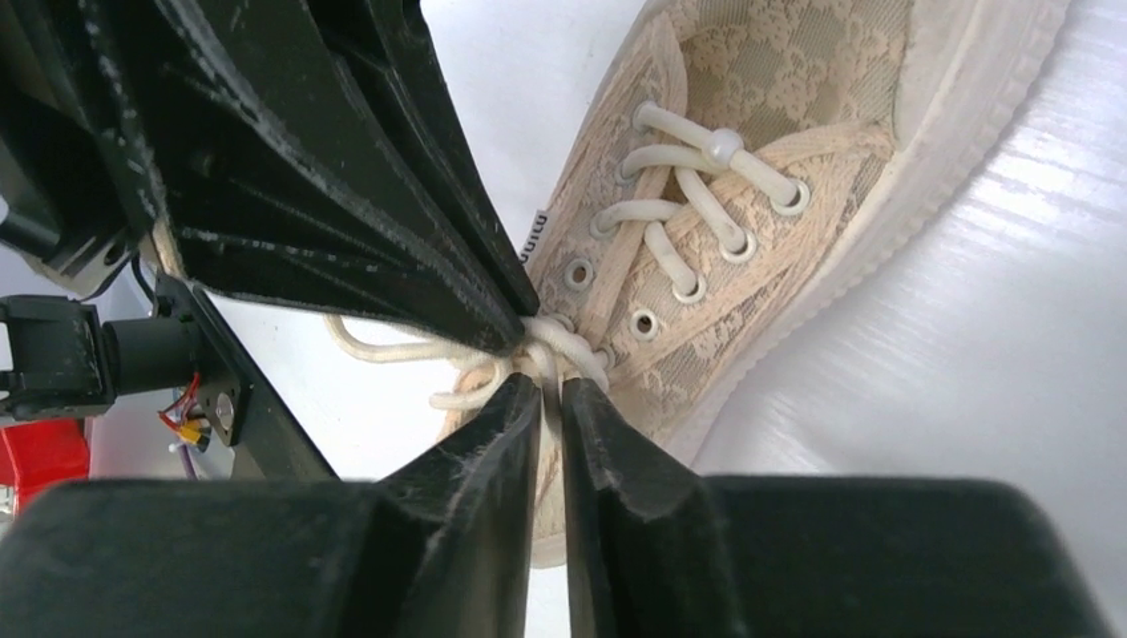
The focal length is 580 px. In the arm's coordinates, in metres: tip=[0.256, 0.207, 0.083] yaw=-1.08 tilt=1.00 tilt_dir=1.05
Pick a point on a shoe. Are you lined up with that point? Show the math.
Shoe: pixel (702, 238)
Going straight down, the gripper lands at: (549, 386)
Gap right in the picture ~ 0.031 m
Gap up in the picture ~ 0.039 m
Picture right, in the arm's axes = (cos(yaw), sin(yaw)) = (cos(-1.08), sin(-1.08)) = (0.471, -0.882)
Picture up, in the arm's axes = (-sin(yaw), cos(yaw)) = (0.882, 0.471)
Move = gap right * picture right + gap up * picture up = 0.031 * (0.471, -0.882) + 0.039 * (0.882, 0.471) = (0.049, -0.009) m
Target = tip + move = (0.256, 0.207) + (0.049, -0.009) = (0.305, 0.198) m
Distance to move = sqrt(0.049**2 + (-0.009)**2) = 0.050 m
Lined up (within 0.02 m)? 0.050 >= 0.02, so no
